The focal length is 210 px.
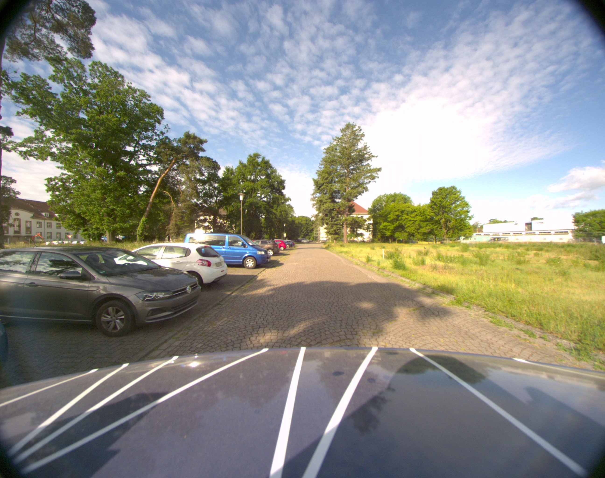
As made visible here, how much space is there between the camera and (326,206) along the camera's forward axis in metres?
50.6

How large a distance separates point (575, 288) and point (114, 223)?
45.9 m

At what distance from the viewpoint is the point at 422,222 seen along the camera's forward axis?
45.5 m

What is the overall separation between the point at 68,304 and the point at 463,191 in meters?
50.3

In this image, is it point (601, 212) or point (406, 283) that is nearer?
point (406, 283)

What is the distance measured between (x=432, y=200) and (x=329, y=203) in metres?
21.6

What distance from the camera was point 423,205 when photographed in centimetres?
5085

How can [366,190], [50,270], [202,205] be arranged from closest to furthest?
1. [50,270]
2. [202,205]
3. [366,190]

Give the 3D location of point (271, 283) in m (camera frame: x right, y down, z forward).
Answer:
(-1.25, 1.64, 8.22)

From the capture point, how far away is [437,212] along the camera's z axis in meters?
42.9

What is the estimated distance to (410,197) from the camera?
238 feet

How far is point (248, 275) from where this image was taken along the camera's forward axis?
34.0ft

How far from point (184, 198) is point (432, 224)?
164ft

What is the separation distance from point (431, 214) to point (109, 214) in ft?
176

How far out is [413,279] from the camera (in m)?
8.21

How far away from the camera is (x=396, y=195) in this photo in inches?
2870

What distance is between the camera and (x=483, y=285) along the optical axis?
23.7 ft

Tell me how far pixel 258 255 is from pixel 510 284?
1054 cm

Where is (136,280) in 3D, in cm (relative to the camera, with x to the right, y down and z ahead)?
(-330, 76, 419)

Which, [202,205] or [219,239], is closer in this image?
[219,239]

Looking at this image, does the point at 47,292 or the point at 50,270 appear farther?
the point at 50,270

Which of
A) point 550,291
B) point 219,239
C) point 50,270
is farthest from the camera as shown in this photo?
point 219,239

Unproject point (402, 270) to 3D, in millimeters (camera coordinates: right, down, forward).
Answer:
(4351, 1294, 9309)
